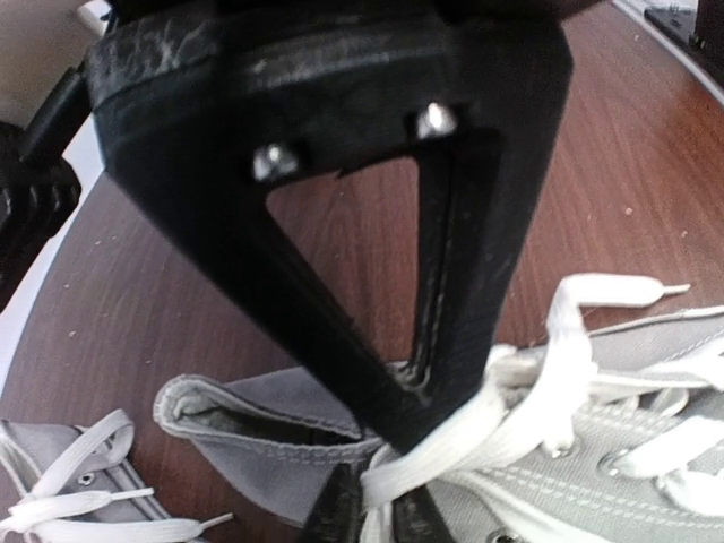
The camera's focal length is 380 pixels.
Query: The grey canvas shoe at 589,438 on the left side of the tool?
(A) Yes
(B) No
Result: (B)
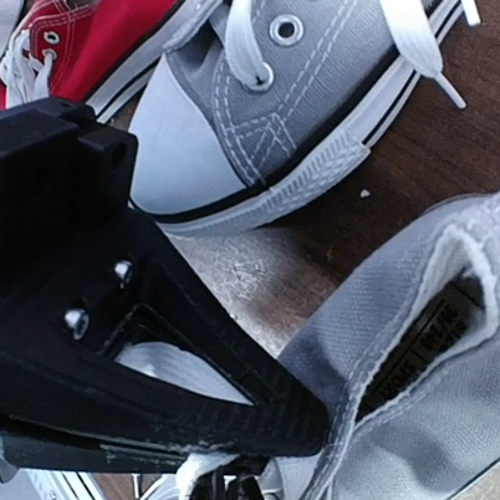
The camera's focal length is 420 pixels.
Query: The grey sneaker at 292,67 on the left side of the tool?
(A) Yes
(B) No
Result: (B)
